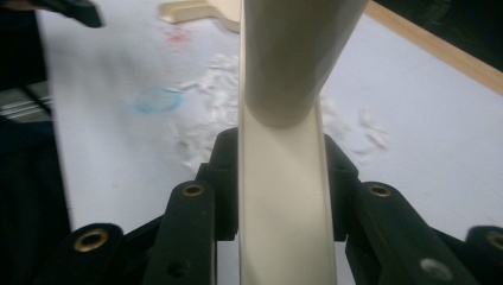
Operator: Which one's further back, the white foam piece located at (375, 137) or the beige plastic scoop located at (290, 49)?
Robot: The white foam piece.
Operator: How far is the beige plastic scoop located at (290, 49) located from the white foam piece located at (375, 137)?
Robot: 9.2 inches.
